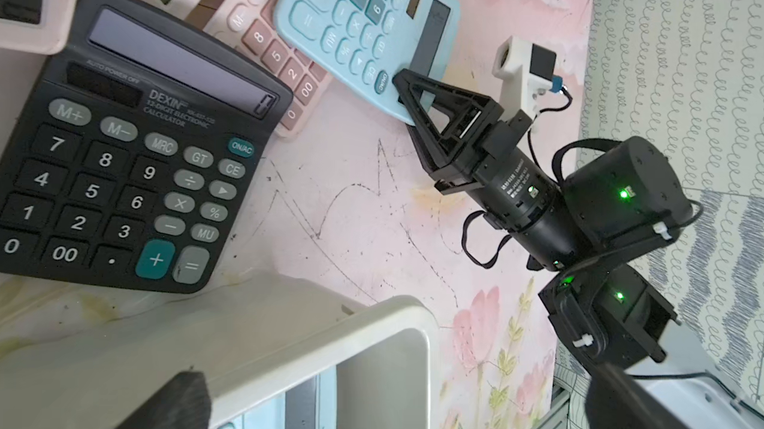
To find the blue calculator @ (364,13) in the image after spotting the black calculator @ (148,120), should I look right or left?
Answer: Right
Which side of the black calculator @ (148,120) is its far side from the gripper, right or left, as the camera sees it?
Answer: Left
If this photo were flipped upside down, would the blue calculator @ (364,13) appear above the black calculator @ (148,120)?
Answer: No
